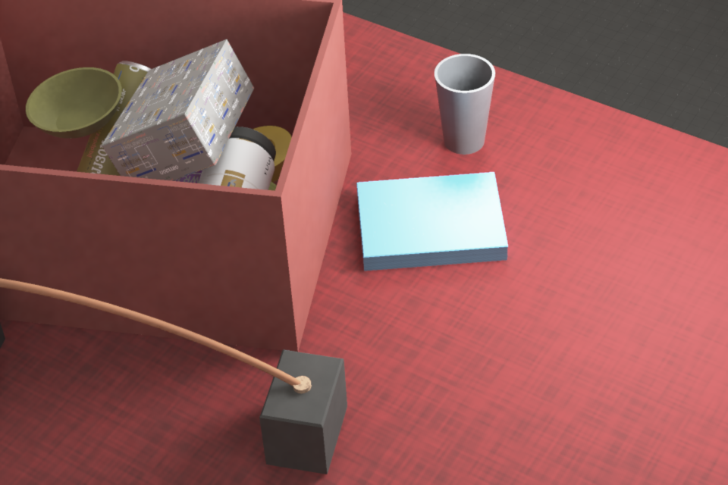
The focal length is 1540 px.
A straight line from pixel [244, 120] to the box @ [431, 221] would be 0.26 m long.
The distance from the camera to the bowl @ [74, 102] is 1.64 m.
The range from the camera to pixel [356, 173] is 1.75 m.
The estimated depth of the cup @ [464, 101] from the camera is 1.70 m.
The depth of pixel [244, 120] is 1.76 m.
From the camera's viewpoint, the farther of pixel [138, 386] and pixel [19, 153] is pixel [19, 153].
